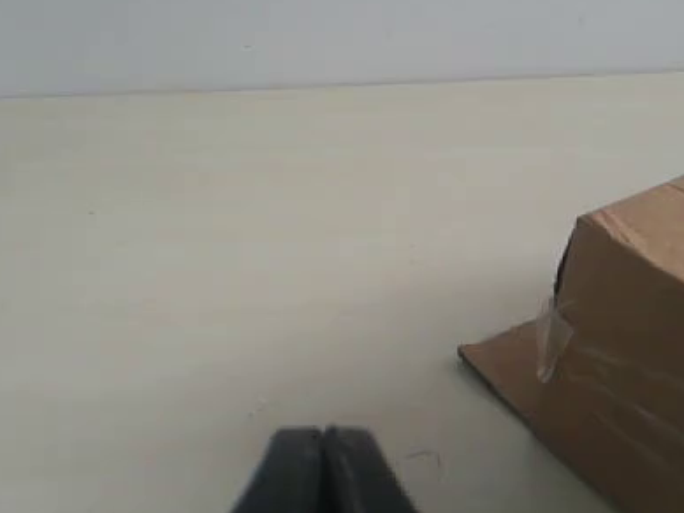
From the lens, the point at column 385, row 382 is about 39.7 centimetres away.
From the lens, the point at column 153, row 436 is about 37.0 centimetres away.
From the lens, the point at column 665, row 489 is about 30.8 centimetres away.
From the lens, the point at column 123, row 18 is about 63.8 centimetres away.
